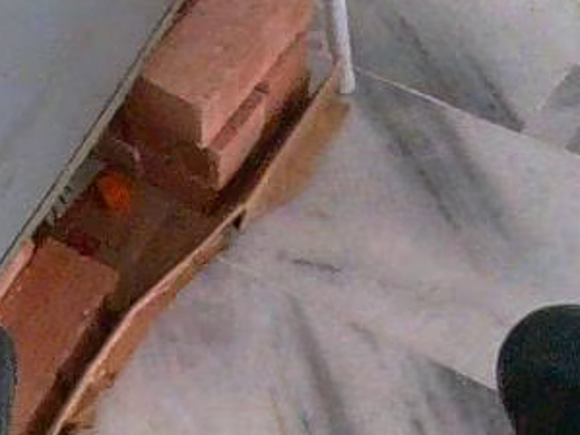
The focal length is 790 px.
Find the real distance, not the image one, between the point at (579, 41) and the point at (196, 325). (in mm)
609 millimeters
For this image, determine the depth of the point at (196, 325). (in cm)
82.4 centimeters
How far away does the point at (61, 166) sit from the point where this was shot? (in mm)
644 millimeters
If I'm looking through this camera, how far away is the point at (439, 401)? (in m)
0.801 meters
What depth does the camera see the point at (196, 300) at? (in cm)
84.0 centimeters
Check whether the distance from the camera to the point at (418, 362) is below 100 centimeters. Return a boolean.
True
